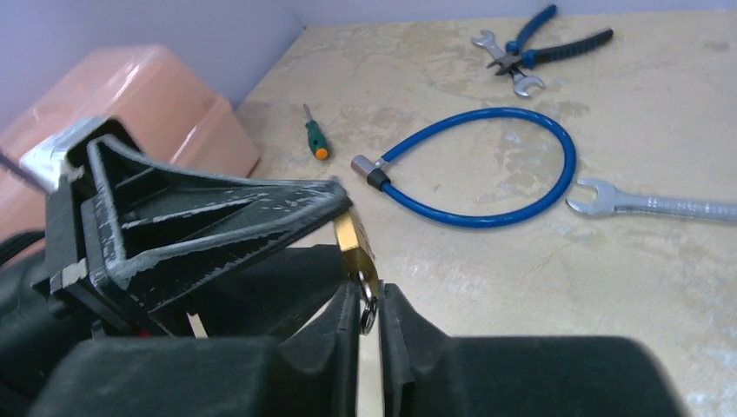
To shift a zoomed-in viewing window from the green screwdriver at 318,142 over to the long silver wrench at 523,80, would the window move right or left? right
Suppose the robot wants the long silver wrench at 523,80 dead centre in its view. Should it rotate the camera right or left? right
